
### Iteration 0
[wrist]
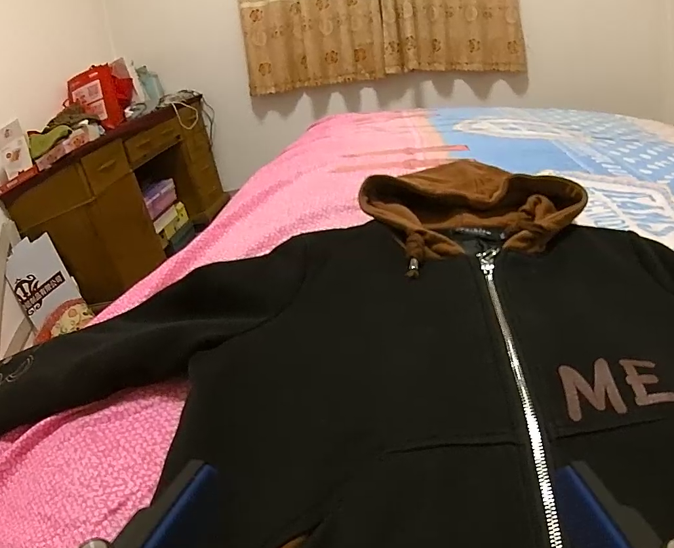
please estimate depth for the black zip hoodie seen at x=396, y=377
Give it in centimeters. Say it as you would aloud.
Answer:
twenty-five centimetres

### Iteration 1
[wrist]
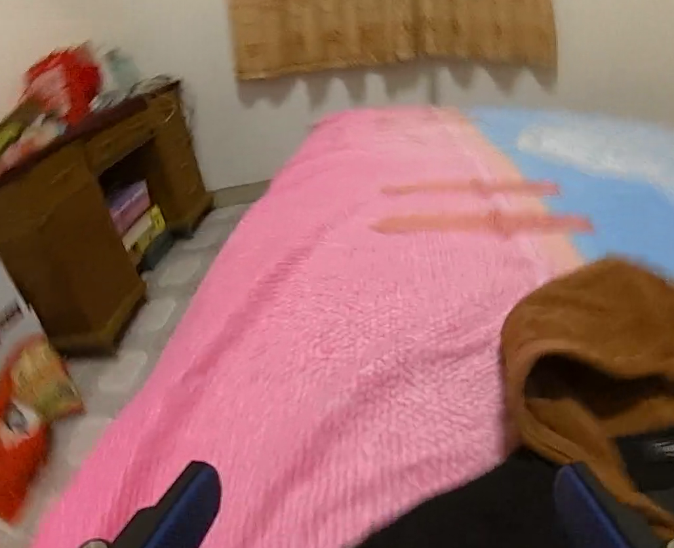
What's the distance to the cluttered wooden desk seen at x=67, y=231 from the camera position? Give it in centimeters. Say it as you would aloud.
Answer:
one hundred seven centimetres

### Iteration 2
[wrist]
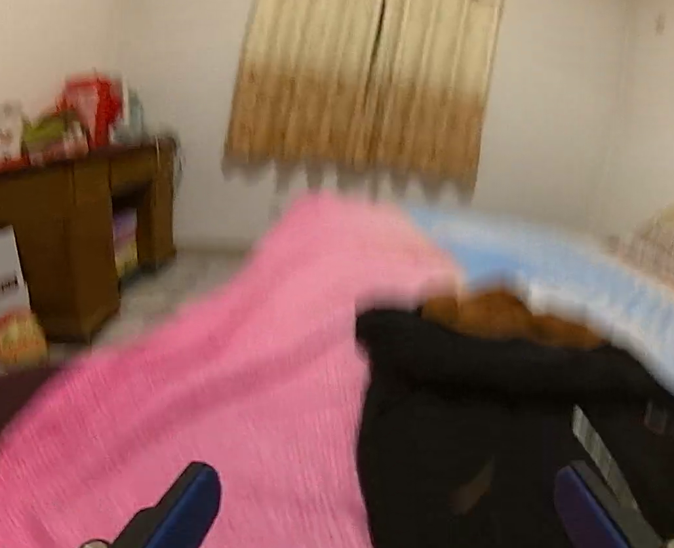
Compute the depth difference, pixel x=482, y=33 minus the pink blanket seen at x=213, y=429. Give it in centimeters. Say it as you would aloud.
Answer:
one hundred sixty-three centimetres
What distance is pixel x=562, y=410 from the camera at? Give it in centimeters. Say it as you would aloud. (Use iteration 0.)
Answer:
twenty centimetres
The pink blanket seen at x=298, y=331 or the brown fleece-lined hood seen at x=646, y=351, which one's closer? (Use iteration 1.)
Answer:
the brown fleece-lined hood
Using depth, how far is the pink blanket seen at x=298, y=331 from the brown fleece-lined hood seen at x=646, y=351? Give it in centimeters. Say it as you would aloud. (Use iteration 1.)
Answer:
twenty-six centimetres
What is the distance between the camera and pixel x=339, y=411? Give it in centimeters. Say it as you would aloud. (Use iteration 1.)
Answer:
twenty-four centimetres
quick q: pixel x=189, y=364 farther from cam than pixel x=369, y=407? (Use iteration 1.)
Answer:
yes
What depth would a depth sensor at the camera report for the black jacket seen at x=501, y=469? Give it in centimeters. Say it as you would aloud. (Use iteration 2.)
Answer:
twenty-seven centimetres
